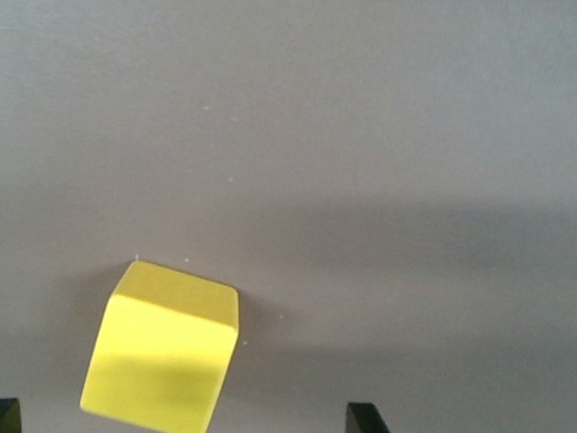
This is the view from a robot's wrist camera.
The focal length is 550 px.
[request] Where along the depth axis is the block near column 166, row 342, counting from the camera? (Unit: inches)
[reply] 8.1
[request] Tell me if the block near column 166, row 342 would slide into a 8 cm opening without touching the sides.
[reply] Yes.
